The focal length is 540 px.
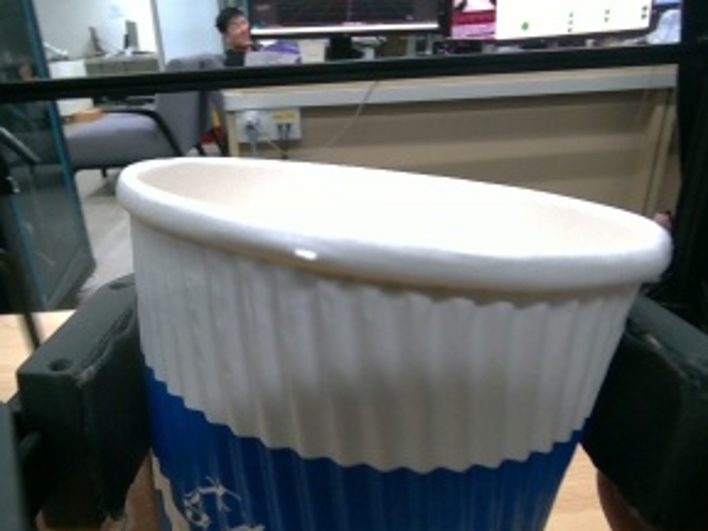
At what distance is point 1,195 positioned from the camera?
1317 mm

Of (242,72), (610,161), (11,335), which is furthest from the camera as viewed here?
(610,161)

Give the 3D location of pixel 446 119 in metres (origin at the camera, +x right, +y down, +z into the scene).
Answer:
(0.247, -0.397, 1.479)

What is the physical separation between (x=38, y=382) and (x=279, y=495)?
33mm

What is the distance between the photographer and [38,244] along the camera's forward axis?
5.158 feet

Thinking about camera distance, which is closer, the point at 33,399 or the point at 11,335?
the point at 33,399

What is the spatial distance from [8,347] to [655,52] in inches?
50.79

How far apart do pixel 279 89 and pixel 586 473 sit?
1.29 meters

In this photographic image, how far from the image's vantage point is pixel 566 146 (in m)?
1.56

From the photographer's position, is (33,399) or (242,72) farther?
(242,72)

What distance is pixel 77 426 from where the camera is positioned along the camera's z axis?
64mm

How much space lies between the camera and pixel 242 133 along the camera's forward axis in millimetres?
1422

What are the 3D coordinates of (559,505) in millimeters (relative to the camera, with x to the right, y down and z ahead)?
(94, 111, 252)

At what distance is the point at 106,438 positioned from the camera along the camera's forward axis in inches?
2.67

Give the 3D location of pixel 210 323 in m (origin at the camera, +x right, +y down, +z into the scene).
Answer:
(-0.015, 0.006, 0.056)

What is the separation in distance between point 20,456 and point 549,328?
0.196 feet

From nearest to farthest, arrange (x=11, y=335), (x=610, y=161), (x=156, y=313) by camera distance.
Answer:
(x=156, y=313) → (x=11, y=335) → (x=610, y=161)

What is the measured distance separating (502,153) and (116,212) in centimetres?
213.3

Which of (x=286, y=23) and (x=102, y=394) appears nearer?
(x=102, y=394)

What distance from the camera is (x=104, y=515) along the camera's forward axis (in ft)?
0.22

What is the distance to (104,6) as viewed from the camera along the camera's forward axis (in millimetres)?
3792

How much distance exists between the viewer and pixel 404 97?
56.32 inches

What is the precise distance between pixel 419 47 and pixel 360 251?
187.9cm
